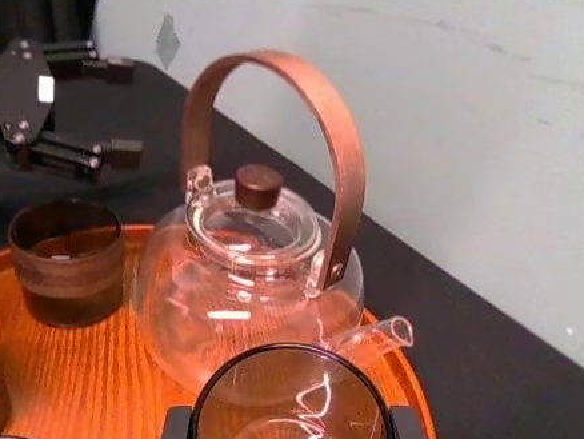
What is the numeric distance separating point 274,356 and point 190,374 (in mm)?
118

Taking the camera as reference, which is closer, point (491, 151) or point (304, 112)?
point (491, 151)

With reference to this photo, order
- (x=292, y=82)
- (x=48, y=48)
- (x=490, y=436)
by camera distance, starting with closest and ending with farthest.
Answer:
1. (x=292, y=82)
2. (x=490, y=436)
3. (x=48, y=48)

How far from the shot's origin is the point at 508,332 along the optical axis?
403mm

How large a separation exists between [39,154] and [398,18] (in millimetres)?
308

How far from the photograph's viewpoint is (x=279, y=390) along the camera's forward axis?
19.9 cm

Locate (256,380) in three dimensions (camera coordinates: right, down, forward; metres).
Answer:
(-0.013, 0.061, 0.193)

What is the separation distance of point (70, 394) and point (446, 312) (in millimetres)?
280

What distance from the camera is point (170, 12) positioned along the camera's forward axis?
75.9 centimetres

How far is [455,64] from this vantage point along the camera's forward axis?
1.389 ft

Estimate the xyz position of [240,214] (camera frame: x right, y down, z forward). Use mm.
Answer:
(-29, -3, 295)

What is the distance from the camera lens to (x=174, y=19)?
753mm

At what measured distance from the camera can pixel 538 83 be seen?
1.232 ft

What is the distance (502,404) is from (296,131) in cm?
36.7

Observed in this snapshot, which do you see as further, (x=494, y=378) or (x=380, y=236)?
(x=380, y=236)

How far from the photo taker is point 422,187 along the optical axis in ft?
1.56

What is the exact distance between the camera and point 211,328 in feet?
0.91

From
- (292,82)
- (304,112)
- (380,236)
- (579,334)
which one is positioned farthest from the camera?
(304,112)

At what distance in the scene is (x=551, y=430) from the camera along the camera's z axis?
327mm

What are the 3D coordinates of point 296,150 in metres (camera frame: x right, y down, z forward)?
(0.005, -0.078, 0.608)

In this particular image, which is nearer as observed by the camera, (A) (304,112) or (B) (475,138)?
(B) (475,138)

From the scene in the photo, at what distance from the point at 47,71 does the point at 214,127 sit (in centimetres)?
34.2

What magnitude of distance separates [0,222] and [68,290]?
166mm
